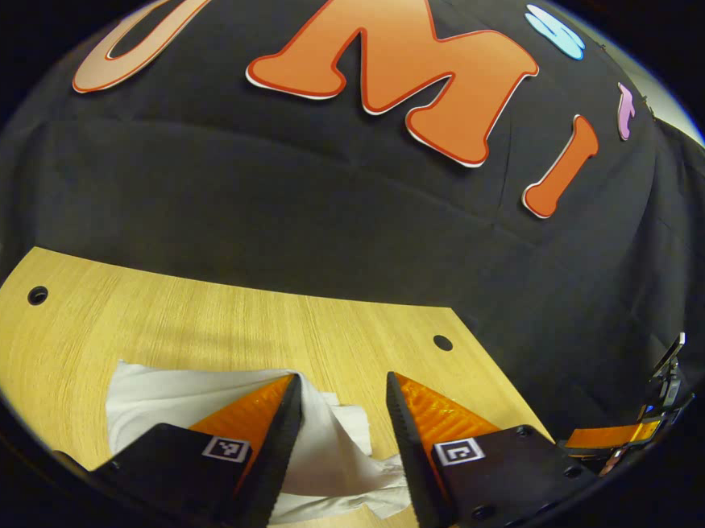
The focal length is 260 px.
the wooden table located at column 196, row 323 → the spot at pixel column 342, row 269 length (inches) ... 11
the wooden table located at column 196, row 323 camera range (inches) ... 14
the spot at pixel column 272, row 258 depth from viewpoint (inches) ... 16
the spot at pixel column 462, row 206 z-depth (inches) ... 17
